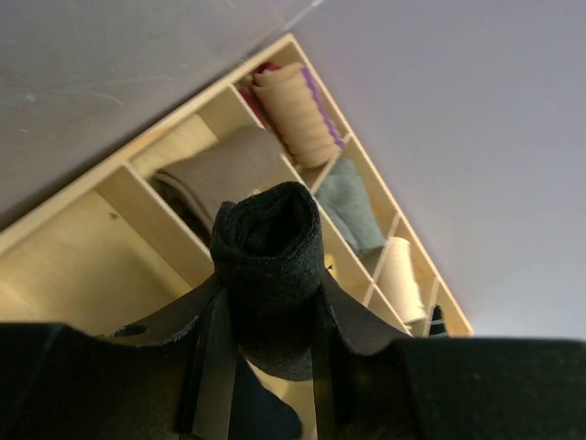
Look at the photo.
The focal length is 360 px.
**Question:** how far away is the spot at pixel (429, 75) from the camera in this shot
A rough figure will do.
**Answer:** Depth: 13 inches.

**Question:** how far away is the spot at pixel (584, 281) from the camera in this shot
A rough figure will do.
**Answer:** Depth: 15 inches.

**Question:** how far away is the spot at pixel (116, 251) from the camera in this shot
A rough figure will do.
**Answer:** Depth: 9 inches.

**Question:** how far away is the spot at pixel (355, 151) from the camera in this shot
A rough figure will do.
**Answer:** Depth: 15 inches.

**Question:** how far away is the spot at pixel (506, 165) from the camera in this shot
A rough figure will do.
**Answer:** Depth: 13 inches.

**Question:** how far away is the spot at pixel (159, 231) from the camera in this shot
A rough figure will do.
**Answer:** Depth: 9 inches.

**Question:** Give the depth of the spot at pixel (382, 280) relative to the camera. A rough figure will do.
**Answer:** 15 inches or so.

